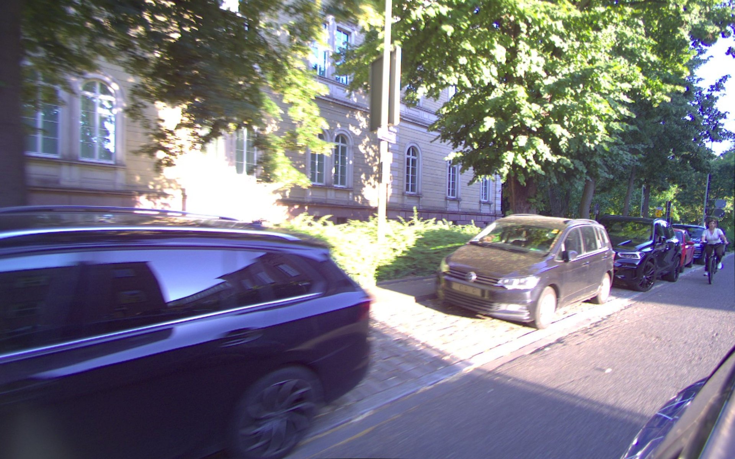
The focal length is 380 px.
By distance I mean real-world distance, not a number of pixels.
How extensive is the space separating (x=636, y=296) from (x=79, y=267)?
10.1m

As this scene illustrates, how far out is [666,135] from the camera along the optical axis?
19.8m

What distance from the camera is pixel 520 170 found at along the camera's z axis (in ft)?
41.4

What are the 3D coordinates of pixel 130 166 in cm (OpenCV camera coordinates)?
(-972, -236, 1591)

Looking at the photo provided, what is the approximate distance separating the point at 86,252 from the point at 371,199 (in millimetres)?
23736

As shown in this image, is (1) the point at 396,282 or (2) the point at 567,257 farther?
(1) the point at 396,282

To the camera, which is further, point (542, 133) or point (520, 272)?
point (542, 133)

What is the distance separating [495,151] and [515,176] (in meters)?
1.84

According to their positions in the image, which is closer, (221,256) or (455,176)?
(221,256)

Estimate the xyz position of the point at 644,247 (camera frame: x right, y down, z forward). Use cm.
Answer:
(675, 51, 909)

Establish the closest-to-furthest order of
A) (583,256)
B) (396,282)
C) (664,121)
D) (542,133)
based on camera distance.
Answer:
(583,256) → (396,282) → (542,133) → (664,121)

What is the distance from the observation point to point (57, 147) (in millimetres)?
14409

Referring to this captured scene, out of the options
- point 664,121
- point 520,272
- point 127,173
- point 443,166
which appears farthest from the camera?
point 443,166

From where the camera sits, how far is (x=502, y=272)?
5.54 m

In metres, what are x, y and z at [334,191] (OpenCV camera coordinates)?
(-1.72, -1.99, 23.15)

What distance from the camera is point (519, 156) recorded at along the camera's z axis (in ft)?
37.0

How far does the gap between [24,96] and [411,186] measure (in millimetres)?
25131

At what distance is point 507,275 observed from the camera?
548cm

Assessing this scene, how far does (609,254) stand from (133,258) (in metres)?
8.08

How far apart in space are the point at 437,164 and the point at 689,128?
14.8 meters

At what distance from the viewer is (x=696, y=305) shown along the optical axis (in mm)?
7335

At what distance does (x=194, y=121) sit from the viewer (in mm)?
4860

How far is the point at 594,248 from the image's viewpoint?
23.7ft
